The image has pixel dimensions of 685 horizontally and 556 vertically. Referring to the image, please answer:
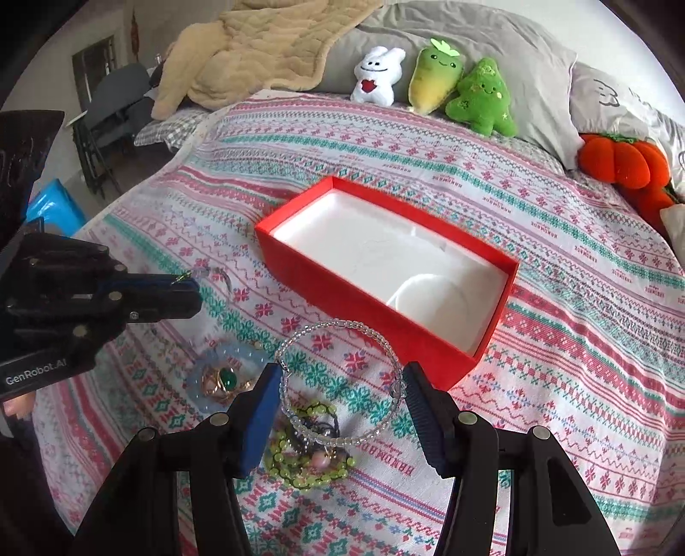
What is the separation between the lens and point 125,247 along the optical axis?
253 millimetres

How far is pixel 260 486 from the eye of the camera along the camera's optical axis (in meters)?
0.127

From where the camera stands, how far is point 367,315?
0.160 m

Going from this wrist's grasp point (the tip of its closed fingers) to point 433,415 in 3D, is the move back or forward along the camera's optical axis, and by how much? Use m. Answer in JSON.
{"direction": "back", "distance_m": 0.052}

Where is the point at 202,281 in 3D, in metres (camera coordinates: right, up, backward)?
(-0.124, 0.017, -0.209)

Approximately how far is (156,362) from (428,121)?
0.504 metres

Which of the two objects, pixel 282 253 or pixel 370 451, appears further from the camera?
pixel 282 253

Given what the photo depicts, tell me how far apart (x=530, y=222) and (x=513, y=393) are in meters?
0.226

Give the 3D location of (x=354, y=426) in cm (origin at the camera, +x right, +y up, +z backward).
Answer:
(0.7, -7.9, -15.3)

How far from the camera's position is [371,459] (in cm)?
13.8

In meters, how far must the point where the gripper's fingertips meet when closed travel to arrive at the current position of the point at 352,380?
0.045

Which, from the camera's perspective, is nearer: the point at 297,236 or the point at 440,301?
the point at 440,301

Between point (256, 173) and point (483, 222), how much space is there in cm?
29.6

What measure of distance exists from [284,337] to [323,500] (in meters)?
0.118

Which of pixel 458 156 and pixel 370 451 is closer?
pixel 370 451

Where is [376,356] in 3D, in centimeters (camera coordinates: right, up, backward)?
(2.4, -4.0, -18.4)

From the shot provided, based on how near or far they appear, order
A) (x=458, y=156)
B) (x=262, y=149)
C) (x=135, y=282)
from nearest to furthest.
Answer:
(x=135, y=282) < (x=458, y=156) < (x=262, y=149)

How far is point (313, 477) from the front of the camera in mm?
131

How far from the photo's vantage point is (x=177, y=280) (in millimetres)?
124

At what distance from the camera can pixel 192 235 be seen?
0.243 m

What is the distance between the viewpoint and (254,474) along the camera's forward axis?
13.2cm

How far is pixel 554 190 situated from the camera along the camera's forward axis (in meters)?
0.268

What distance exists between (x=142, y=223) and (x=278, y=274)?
0.231 metres

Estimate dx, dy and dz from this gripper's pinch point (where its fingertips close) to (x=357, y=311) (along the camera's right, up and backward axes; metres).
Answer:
(0.008, 0.030, -0.036)

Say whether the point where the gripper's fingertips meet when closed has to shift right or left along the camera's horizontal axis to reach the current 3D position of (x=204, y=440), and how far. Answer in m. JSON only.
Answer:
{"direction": "left", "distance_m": 0.042}

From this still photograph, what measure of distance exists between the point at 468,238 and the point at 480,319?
0.210ft

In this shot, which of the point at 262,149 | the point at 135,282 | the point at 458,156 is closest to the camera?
the point at 135,282
